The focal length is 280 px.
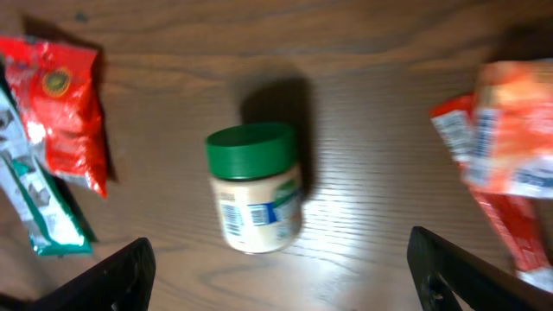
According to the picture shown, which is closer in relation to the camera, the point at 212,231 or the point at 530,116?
the point at 530,116

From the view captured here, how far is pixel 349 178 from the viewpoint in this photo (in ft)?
0.745

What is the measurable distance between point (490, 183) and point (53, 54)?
37.5 cm

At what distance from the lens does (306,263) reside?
0.271 meters

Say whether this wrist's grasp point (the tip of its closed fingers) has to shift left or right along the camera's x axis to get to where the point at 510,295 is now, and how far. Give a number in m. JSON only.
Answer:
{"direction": "right", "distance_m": 0.047}

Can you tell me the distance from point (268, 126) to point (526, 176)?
16.2cm

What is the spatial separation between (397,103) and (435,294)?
0.471ft

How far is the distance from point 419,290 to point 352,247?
0.544 ft

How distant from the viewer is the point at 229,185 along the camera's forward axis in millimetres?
188

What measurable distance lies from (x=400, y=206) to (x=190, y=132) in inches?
7.68

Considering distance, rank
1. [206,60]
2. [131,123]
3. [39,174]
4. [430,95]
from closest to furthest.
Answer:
[430,95]
[206,60]
[131,123]
[39,174]

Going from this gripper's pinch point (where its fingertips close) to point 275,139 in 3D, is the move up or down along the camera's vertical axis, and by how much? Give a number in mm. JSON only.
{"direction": "up", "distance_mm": 44}

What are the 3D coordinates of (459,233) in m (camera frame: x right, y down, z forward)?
(0.141, 0.060, 0.211)

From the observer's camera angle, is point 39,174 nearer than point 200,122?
No

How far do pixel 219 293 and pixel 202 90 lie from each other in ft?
0.779

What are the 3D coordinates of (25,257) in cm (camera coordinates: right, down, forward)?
(-42.8, 17.7, 47.9)

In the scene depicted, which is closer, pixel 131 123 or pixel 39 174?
pixel 131 123

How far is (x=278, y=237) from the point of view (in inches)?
7.80

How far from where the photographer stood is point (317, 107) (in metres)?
0.217

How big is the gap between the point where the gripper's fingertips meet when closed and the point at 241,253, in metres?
0.217

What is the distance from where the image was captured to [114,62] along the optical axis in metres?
0.271

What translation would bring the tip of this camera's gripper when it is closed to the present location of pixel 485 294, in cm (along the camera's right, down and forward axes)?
(4.6, -0.4, -3.4)

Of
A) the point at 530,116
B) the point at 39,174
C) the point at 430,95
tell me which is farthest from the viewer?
the point at 39,174

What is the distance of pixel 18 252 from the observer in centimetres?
48.1

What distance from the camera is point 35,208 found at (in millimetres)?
384

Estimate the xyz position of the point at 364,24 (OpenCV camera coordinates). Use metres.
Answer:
(0.061, -0.087, 0.187)

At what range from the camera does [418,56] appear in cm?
18.3
